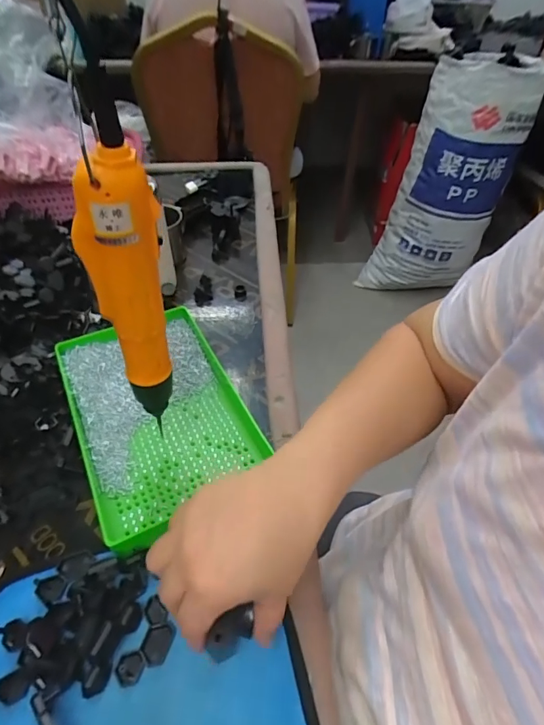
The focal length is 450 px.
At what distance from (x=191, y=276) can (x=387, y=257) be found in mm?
1421

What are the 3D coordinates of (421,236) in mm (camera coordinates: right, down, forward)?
(574, -483, 1713)

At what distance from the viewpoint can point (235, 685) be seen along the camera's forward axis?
0.968ft

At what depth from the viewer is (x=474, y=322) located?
292 mm

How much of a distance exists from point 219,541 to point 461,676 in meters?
0.147

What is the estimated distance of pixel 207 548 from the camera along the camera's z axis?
255 mm

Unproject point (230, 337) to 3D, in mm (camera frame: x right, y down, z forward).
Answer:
(-50, -30, 542)

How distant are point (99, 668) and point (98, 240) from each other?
27.1 cm

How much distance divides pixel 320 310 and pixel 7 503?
1565mm

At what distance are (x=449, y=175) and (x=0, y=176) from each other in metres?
1.402

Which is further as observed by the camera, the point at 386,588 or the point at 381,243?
the point at 381,243

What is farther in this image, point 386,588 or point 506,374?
point 386,588

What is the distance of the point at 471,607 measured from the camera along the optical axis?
0.230m

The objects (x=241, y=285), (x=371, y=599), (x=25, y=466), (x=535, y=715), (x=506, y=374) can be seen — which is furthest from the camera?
(x=241, y=285)

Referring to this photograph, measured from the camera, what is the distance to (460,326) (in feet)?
1.008

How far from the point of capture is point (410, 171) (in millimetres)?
1763

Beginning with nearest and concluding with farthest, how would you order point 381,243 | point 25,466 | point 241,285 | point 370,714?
point 370,714 < point 25,466 < point 241,285 < point 381,243

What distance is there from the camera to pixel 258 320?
1.837ft

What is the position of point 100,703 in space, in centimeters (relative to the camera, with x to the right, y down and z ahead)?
(-11.1, 22.2, 29.0)

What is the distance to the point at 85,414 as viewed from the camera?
430 mm

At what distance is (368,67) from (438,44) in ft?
1.088

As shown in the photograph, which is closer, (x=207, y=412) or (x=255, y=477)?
(x=255, y=477)

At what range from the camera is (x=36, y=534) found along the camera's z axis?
0.372 meters
